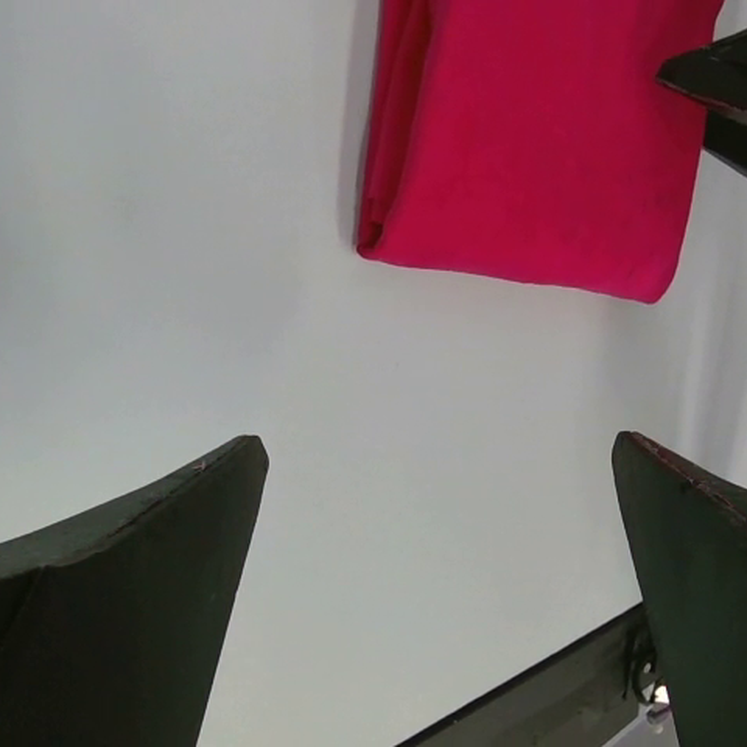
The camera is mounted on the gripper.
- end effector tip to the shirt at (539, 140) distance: 8 in
